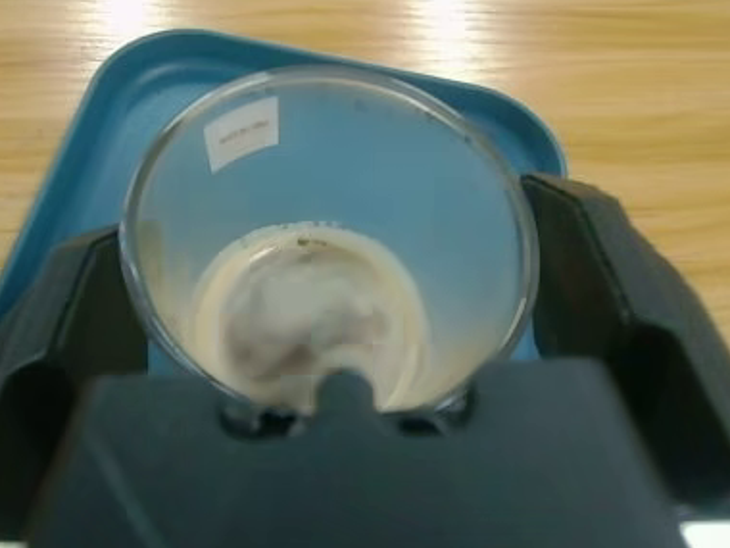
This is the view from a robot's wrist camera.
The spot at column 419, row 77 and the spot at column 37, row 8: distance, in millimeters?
155 mm.

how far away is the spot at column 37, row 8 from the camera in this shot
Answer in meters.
0.216 m.

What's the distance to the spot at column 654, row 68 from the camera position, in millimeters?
255 mm.

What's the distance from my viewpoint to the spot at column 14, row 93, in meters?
0.197 m.

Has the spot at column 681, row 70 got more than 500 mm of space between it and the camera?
No.

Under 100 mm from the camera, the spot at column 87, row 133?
No.

